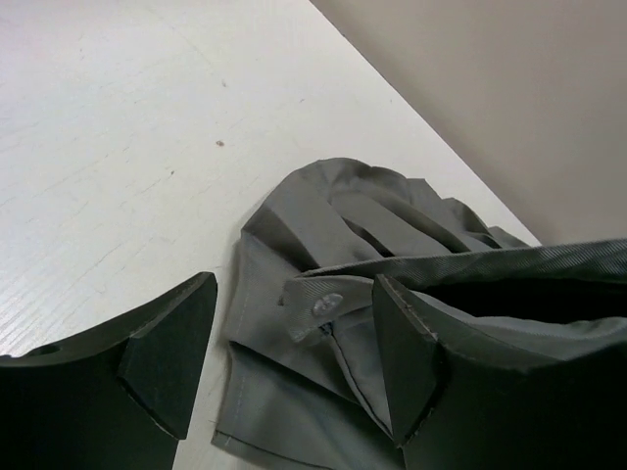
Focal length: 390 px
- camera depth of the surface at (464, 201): 0.540 m
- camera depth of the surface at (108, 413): 0.071 m
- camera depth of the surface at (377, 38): 0.587 m
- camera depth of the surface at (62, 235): 0.189 m
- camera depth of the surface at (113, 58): 0.267 m
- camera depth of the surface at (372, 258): 0.255 m
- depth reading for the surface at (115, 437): 0.074 m
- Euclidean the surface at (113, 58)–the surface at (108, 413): 0.271 m
